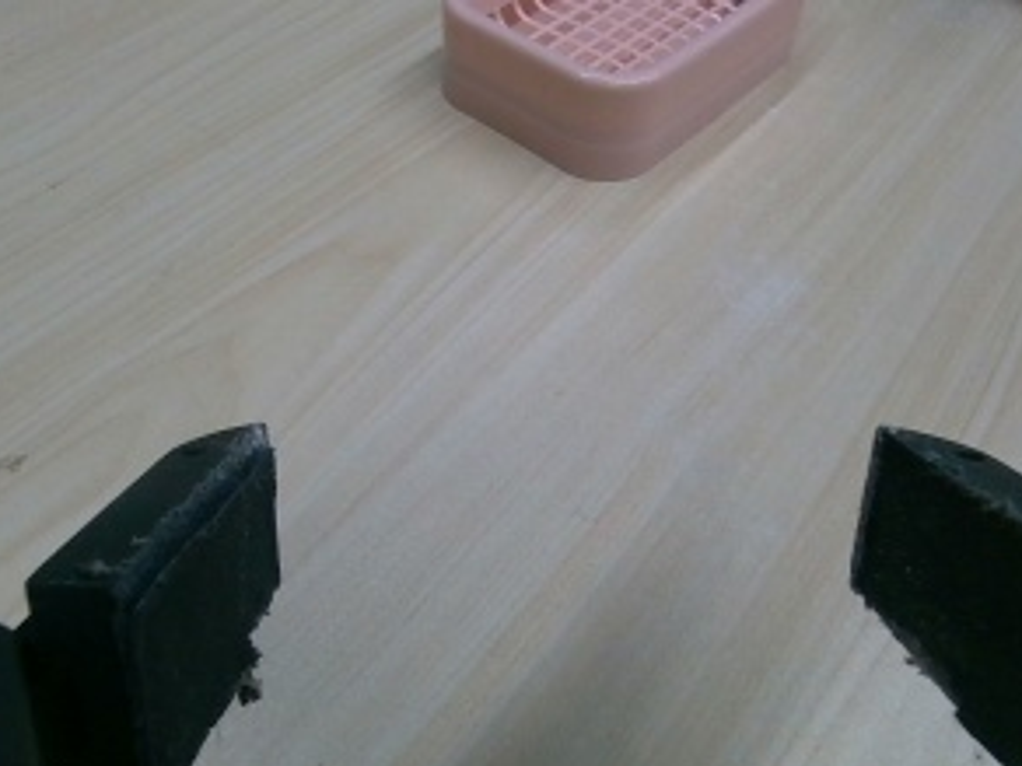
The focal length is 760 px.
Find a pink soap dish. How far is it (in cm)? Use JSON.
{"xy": [596, 78], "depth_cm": 22.3}
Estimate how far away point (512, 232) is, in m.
0.237
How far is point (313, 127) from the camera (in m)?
0.263
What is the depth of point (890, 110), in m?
0.272
